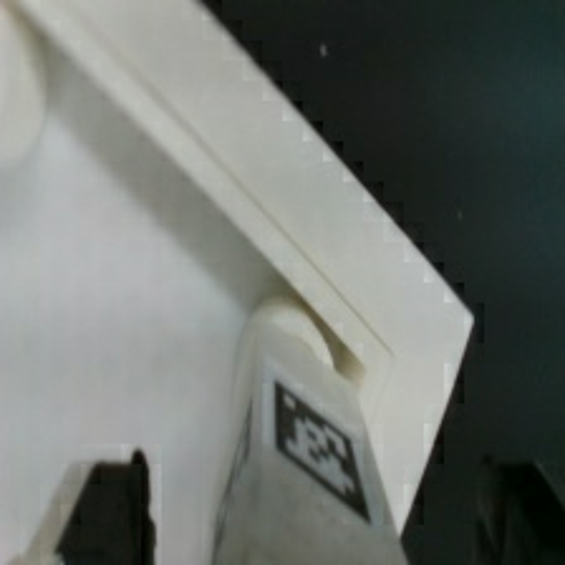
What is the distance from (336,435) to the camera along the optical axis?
9.0 centimetres

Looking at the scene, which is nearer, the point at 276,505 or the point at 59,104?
the point at 276,505

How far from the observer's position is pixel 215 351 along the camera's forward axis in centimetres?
14.8

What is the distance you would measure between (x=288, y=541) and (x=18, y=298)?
0.412ft

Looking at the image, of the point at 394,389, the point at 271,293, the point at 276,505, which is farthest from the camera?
the point at 271,293

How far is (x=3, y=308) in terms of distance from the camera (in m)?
0.139

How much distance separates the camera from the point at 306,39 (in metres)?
0.150

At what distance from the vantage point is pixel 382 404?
0.421 feet

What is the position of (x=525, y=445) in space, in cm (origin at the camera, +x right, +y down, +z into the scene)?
(10.0, 3.9, 16.6)

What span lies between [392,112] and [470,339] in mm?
61

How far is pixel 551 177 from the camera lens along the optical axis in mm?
162

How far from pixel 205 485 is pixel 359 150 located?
0.093 m

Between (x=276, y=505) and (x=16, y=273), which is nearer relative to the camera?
(x=276, y=505)

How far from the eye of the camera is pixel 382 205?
0.510ft

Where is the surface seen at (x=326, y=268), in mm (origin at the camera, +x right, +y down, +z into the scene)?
(13, -2, 124)

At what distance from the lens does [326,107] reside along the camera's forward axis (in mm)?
152

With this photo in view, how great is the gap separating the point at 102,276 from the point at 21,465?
0.048 metres

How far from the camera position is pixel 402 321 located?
12.8 cm

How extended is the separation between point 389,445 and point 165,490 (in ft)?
0.269

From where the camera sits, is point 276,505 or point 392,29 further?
point 392,29

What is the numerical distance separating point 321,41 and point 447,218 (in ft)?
0.207

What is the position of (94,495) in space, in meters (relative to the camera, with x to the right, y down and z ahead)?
(-0.035, 0.022, 0.073)

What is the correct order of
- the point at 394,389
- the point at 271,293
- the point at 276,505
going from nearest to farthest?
the point at 276,505, the point at 394,389, the point at 271,293
